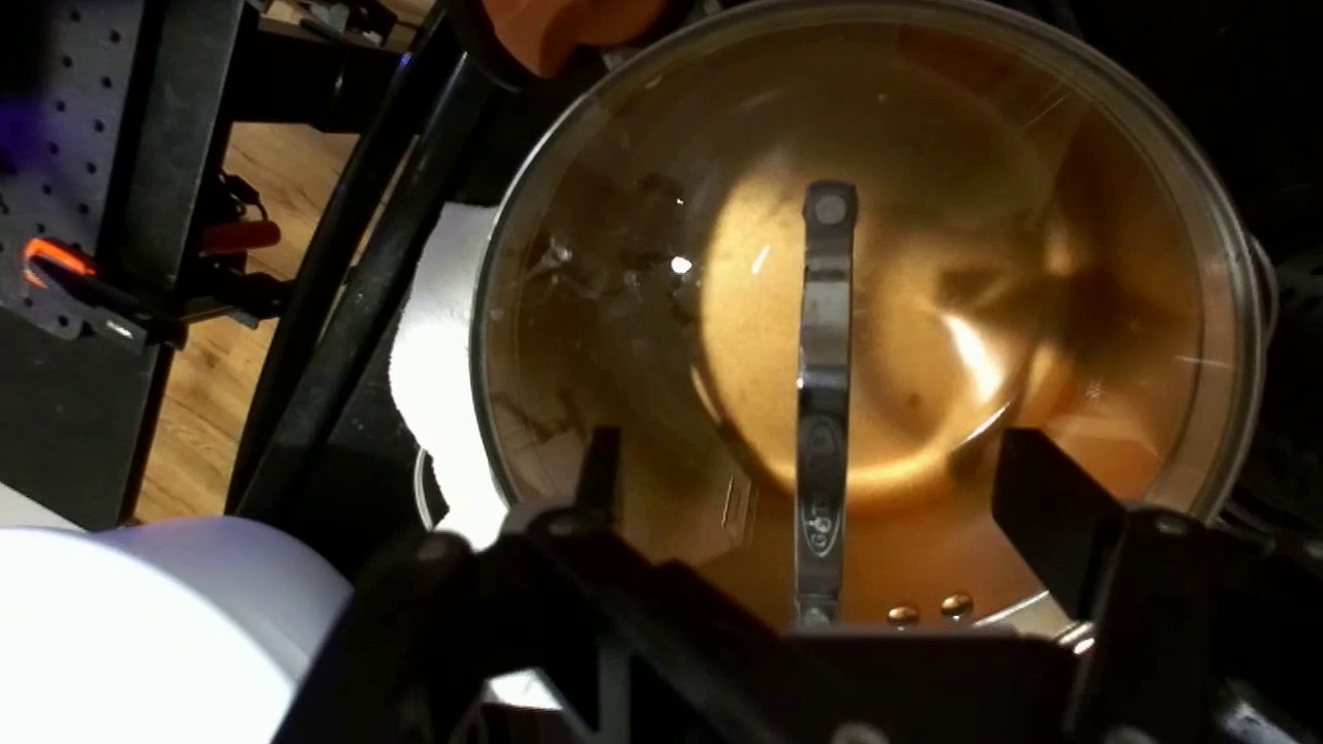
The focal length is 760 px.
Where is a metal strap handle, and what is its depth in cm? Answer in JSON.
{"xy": [825, 361], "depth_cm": 17.3}
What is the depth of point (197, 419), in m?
1.473
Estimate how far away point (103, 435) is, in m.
0.514
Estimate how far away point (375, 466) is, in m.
0.435
